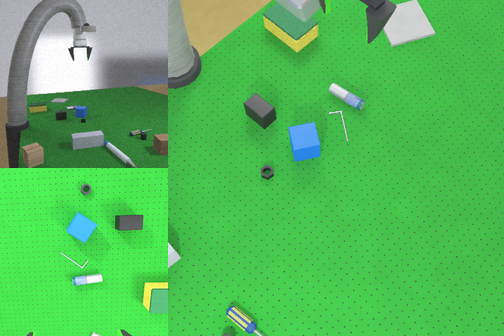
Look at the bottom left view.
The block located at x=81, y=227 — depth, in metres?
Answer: 0.335
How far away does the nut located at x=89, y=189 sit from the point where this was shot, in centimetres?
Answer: 35.1
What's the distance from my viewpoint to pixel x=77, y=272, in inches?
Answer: 15.7
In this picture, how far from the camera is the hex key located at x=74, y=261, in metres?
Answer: 0.390
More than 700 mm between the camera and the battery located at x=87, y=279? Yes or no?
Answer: No
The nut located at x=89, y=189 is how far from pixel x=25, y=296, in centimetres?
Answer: 28.0
